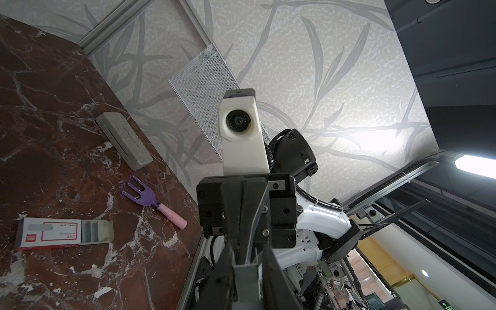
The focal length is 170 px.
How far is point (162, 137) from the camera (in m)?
0.689
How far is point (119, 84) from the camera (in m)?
0.645
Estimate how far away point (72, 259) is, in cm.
27.5
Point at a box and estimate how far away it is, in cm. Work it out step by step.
Position in the image: (40, 233)
Opposite edges: (62, 219), (64, 246)
Span in the image = √((64 − 62)² + (246 − 219)²) = 27 px
Physical span ≈ 4.1 cm
Depth = focal length × physical span / span in the image = 170 × 4.1 / 27 = 25.8 cm
